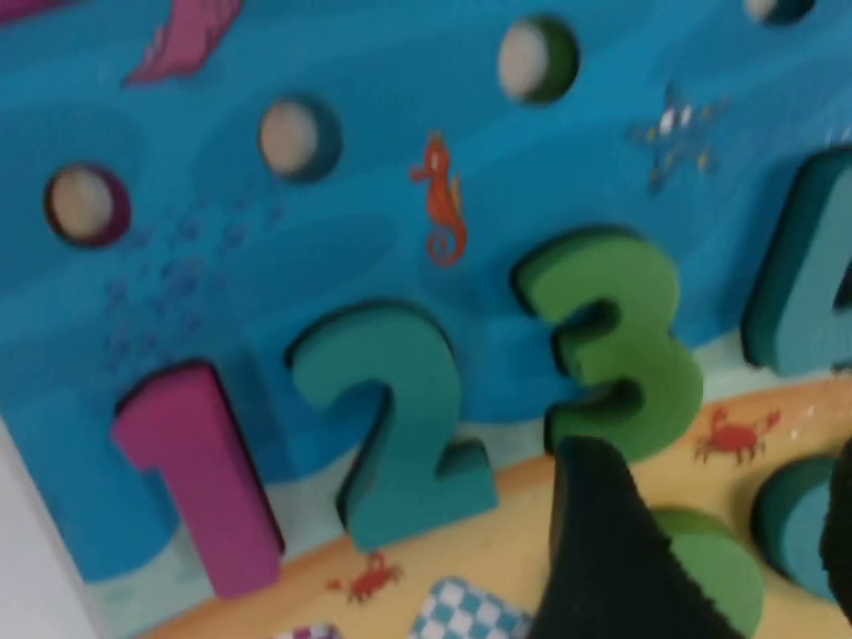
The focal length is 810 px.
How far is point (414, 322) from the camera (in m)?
0.133
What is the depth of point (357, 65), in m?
0.124
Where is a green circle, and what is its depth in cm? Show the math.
Position in the image: (711, 555)
Edge pixels: (675, 510), (760, 613)
Apparent size = sqrt((760 - 675)**2 + (613 - 510)**2) = 134 px
Real size ~ 2.7 cm
Distance = focal length * real size / apparent size = 810 * 2.7 / 134 = 16.3 cm
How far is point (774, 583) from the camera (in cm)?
16.6
